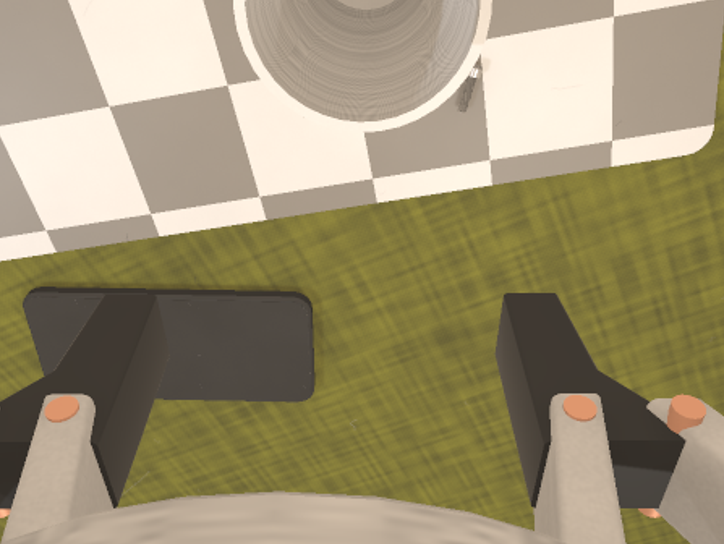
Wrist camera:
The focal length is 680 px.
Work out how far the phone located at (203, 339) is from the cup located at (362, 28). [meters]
Roughly 0.183 m

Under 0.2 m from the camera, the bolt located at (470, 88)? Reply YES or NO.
NO

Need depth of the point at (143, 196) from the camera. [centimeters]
Roughly 31.5 cm

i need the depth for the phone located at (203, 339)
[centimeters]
Roughly 35.3 cm

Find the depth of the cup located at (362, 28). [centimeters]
Roughly 24.7 cm

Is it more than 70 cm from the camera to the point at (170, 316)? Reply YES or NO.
NO

